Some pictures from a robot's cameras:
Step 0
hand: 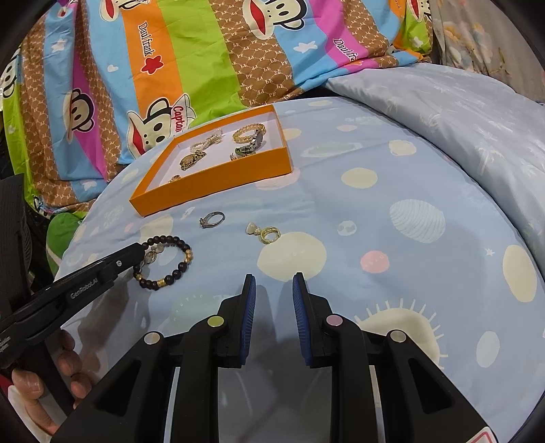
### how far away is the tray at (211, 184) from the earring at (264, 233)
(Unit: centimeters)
Around 9.5 centimetres

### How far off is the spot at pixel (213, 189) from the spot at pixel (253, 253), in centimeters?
Around 10.6 centimetres

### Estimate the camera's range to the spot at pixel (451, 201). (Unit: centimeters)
Around 13.8 centimetres

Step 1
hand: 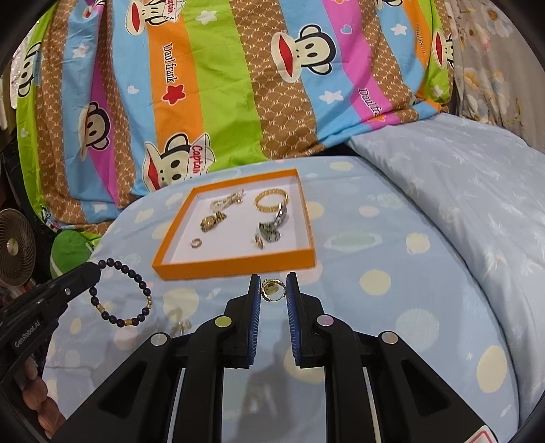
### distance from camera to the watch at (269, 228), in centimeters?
Around 29.2 centimetres

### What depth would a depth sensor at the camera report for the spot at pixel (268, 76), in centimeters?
Around 46.3 centimetres

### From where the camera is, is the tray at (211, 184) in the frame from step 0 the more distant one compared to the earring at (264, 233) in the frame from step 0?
Yes

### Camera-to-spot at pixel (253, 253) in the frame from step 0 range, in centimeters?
Around 16.1 centimetres

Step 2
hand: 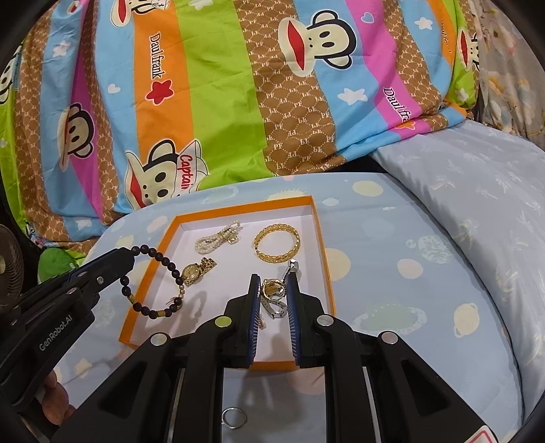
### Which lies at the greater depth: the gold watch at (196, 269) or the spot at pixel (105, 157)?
The spot at pixel (105, 157)

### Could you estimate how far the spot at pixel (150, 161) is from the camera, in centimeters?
Around 39.2 centimetres

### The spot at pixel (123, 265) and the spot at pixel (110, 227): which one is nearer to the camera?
The spot at pixel (123, 265)

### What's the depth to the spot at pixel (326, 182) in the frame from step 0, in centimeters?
Around 19.5 centimetres

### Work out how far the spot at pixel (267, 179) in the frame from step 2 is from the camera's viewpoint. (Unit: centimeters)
Around 38.1 centimetres

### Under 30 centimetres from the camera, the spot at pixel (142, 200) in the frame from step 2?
No

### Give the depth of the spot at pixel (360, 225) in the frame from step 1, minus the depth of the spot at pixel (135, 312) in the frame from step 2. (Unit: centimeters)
9.0 centimetres

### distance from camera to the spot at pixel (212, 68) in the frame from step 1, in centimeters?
Around 44.9 centimetres

